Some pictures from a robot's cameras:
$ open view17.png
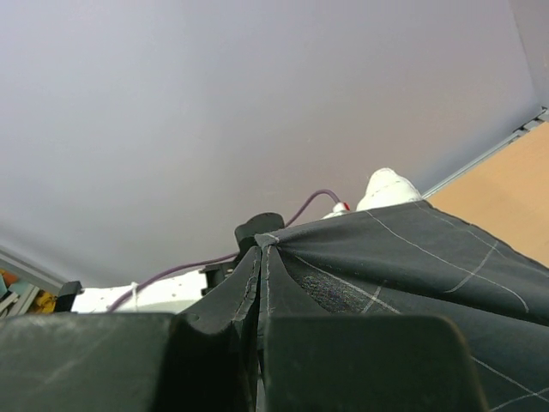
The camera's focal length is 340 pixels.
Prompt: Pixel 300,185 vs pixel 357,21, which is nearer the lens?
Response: pixel 357,21

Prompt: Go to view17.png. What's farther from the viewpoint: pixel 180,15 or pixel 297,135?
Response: pixel 297,135

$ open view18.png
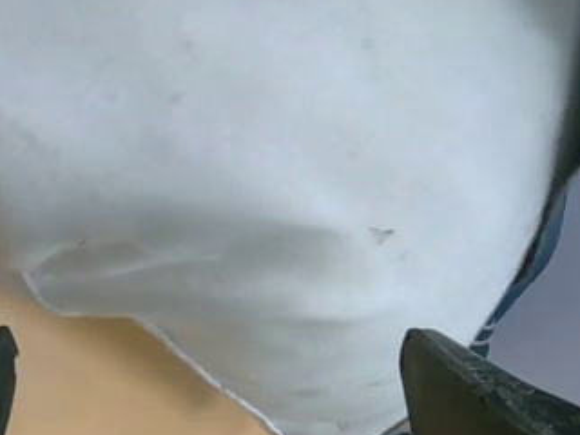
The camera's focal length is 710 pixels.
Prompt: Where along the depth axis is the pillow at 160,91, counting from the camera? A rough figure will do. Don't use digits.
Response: seventeen centimetres

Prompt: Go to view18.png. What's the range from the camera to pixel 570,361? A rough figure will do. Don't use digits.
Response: eighty-nine centimetres

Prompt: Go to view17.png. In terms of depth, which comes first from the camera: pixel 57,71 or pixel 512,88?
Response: pixel 57,71

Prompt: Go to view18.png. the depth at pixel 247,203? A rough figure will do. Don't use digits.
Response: eighteen centimetres

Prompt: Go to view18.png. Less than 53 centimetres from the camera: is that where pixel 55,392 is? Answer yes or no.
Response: yes

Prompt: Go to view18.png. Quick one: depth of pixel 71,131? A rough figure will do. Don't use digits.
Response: sixteen centimetres

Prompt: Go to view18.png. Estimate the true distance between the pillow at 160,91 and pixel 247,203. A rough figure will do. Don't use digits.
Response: four centimetres

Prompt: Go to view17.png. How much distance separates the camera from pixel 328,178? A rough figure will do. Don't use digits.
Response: seventy-one centimetres

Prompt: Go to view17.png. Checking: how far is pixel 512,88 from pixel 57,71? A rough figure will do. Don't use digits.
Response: eighty-one centimetres

